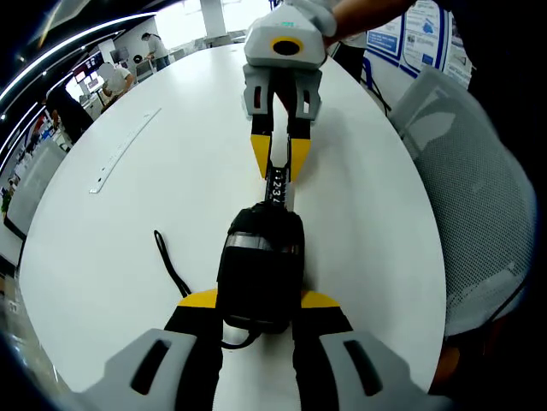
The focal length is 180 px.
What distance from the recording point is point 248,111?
0.177 meters

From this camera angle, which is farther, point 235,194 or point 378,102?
point 378,102

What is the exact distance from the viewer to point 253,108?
6.90 inches

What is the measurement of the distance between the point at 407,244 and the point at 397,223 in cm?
3.1

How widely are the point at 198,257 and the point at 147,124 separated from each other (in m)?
0.442

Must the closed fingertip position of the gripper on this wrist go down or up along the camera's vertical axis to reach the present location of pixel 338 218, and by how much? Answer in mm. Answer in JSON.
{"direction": "up", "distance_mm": 51}

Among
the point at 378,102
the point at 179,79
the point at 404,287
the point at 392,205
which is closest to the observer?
the point at 404,287

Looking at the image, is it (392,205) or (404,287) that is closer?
(404,287)

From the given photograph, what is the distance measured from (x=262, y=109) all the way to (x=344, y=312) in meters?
0.224

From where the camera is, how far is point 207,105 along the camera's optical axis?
0.382 metres

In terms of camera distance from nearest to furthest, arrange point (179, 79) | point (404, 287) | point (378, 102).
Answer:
point (404, 287), point (179, 79), point (378, 102)

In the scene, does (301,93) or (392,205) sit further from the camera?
(392,205)

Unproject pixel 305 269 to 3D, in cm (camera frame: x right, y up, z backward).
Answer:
(4.3, -5.6, -17.0)

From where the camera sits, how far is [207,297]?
9.6 centimetres

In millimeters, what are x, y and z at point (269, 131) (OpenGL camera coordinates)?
(8, 88, -183)

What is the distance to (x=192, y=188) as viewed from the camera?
0.783 feet

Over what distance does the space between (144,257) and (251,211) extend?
0.577 ft

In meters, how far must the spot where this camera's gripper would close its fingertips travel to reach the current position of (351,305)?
0.094

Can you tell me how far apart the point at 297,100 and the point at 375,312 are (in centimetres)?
23.6

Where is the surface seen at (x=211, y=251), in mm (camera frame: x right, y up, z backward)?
(-55, -42, -189)

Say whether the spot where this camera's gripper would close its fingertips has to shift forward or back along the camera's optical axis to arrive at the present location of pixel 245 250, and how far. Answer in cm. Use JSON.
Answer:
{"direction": "back", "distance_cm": 2.4}

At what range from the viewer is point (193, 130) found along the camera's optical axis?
32.2 centimetres

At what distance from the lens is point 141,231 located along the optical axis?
21.1 centimetres

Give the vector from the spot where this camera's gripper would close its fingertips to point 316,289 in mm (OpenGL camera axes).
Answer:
(49, -16, -43)

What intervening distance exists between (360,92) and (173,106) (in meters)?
0.548

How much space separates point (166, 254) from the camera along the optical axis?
0.610 feet

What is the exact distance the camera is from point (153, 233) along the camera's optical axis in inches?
8.17
